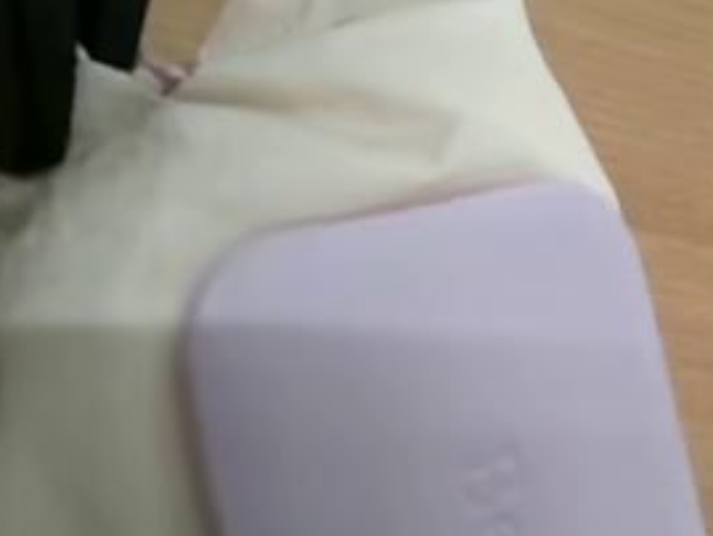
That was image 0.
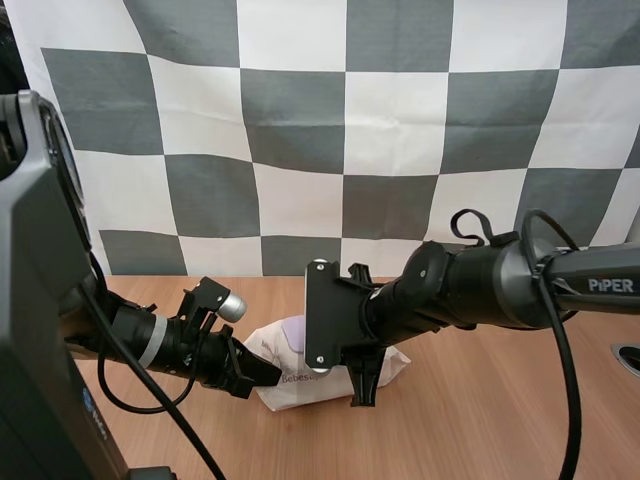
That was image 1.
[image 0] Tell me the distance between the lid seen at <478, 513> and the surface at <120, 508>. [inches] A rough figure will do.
2 inches.
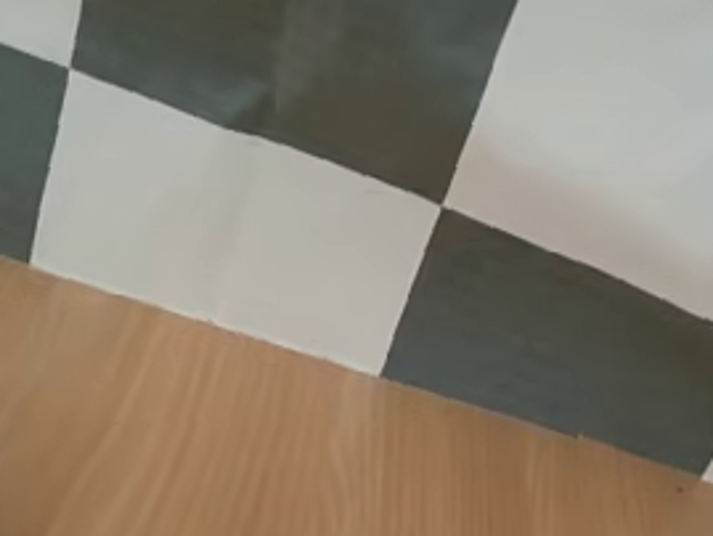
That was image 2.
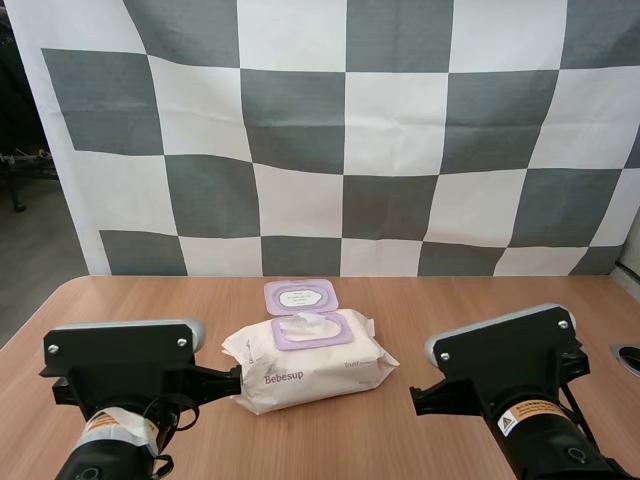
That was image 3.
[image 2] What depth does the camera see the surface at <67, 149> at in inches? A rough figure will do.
17 inches.
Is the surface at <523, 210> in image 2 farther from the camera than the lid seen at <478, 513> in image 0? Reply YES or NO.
YES.
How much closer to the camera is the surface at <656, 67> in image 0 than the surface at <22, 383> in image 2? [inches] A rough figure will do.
4 inches.
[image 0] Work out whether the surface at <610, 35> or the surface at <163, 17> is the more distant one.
The surface at <610, 35>.
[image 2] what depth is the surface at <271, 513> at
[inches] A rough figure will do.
14 inches.
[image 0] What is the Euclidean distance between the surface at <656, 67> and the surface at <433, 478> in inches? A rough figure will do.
7 inches.
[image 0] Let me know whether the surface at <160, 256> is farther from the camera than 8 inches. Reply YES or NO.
NO.
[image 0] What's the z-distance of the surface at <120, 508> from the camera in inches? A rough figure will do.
5 inches.
